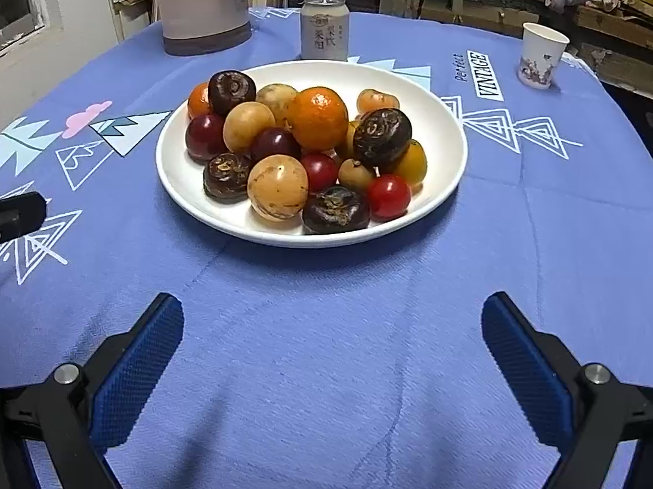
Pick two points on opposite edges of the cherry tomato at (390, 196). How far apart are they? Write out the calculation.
Physical size ~ 2.9 cm
Edge pixels: (368, 202), (411, 192)
Apparent size = sqrt((411 - 368)**2 + (202 - 192)**2) = 44 px
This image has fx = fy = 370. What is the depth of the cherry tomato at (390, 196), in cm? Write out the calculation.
Depth = focal length * physical size / apparent size = 370 * 2.9 / 44 = 24.4 cm
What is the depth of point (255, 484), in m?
0.132
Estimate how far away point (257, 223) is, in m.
0.250
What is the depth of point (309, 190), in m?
0.253
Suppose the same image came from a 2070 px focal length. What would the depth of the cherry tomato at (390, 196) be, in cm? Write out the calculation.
Depth = focal length * physical size / apparent size = 2070 * 2.9 / 44 = 136.4 cm
